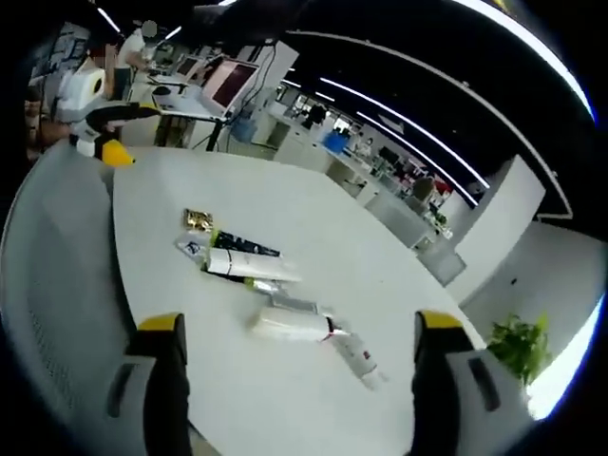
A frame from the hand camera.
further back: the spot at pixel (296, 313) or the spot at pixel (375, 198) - The spot at pixel (375, 198).
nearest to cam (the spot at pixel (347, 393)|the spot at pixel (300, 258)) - The spot at pixel (347, 393).
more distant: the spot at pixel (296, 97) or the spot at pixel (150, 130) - The spot at pixel (296, 97).
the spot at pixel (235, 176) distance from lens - 0.607 meters.
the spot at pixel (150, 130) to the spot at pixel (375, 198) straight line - 2.004 meters.
